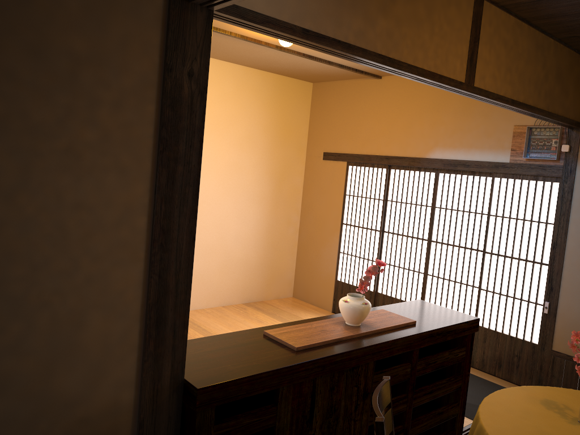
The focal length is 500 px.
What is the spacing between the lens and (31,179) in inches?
63.1

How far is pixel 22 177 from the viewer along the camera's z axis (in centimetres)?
159

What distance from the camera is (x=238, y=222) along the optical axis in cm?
649

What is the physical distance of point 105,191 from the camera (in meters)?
1.76

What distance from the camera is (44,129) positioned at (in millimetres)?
1610

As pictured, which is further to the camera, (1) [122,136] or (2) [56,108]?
(1) [122,136]

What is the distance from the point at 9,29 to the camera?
4.97 feet

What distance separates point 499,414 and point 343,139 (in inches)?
175

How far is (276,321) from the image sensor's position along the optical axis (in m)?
6.05

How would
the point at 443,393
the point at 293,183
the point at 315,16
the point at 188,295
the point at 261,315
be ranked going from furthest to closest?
the point at 293,183, the point at 261,315, the point at 443,393, the point at 315,16, the point at 188,295

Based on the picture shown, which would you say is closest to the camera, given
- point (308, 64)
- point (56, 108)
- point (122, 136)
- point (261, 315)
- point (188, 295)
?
point (56, 108)

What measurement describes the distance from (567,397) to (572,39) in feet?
8.68

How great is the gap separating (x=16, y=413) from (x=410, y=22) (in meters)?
2.53

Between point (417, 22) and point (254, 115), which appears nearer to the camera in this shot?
point (417, 22)

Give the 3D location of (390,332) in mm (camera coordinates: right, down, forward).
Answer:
(580, 749, 2898)

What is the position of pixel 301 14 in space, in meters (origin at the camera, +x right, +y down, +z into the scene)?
(0.05, -0.84, 2.23)

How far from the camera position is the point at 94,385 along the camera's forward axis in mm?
1818

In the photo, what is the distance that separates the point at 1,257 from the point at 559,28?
3808 millimetres

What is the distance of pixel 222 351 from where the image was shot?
2.38 meters

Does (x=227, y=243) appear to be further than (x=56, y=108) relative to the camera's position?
Yes

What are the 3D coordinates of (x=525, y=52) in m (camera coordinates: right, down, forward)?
(1.69, -1.08, 3.61)

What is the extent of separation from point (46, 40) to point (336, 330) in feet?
6.55

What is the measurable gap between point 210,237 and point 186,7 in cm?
456
